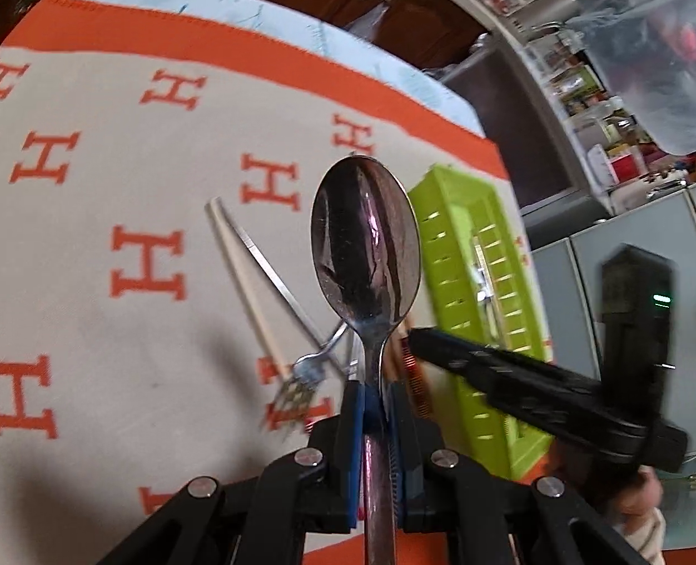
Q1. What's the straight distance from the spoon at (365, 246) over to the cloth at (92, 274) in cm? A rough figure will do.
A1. 15 cm

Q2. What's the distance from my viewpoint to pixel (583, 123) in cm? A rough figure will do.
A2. 72 cm

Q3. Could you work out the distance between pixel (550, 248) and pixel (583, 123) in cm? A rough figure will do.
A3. 41 cm

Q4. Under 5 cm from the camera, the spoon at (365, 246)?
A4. no

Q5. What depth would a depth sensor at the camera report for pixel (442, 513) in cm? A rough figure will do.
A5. 6 cm

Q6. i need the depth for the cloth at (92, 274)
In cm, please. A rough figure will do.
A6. 15 cm

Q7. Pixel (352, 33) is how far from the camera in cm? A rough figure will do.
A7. 79 cm

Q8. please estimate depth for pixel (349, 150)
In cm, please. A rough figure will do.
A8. 30 cm

